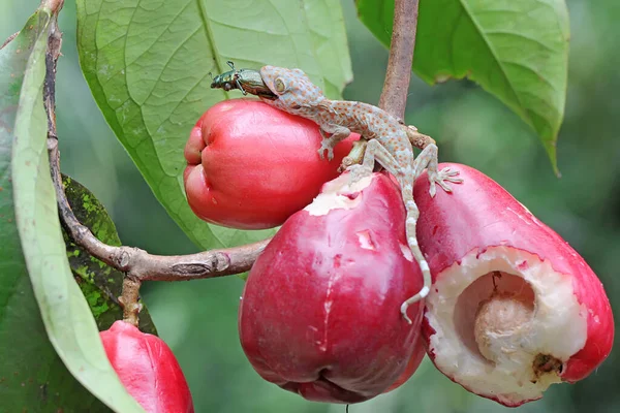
Input: Length of the straight line joining the bitten fruit near <505, 294> and the point at <130, 334>? Report lengths in centimetres. Number only.
Output: 10.8
Input: Length of the straight line joining the point at <37, 32> and the point at <215, 204>? Report lengths in centimetres. Number only.
Output: 7.2
Input: Which is closer to where the photo was taken from, the point at <478, 23> or the point at <130, 334>?
Output: point at <130, 334>
Input: Is the gap between the camera and the point at <37, 32> smaller than 10 centimeters? Reply YES or NO.
Output: NO
Input: I'd like the distance from the camera to the bitten fruit near <505, 294>. Report lengths in centimetres. Number only.
Output: 31.1
Input: Depth estimate for the point at <215, 204>, please. Report lengths in centimetres. Number only.
Output: 33.3
